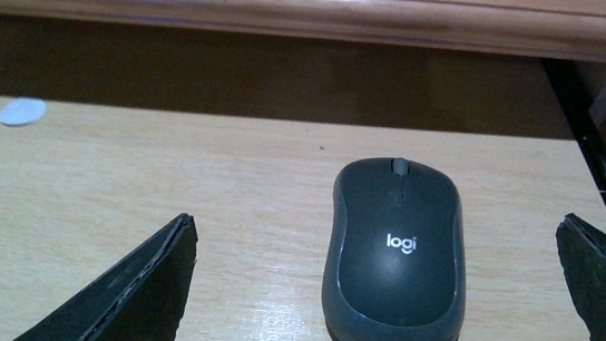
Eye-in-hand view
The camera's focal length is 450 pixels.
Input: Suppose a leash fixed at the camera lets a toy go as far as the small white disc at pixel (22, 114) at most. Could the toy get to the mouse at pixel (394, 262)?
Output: yes
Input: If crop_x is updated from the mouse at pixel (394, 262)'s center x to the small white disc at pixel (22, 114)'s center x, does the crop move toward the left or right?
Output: left
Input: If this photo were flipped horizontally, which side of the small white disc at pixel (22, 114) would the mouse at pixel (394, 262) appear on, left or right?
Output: left
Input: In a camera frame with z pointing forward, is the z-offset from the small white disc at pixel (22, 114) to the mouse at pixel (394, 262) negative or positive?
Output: negative
